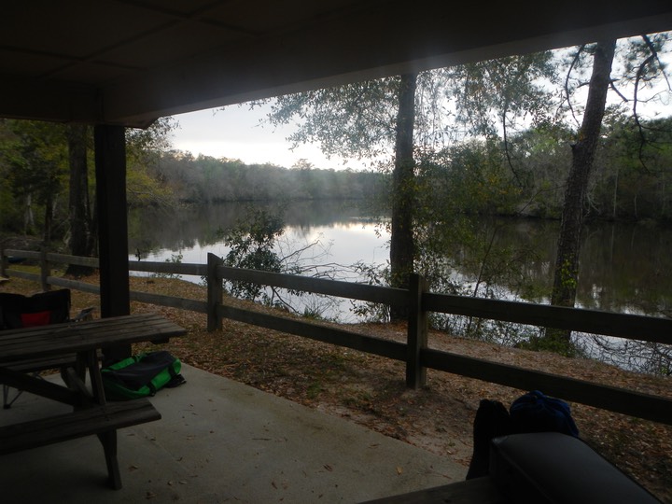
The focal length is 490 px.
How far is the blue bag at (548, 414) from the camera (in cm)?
156.8
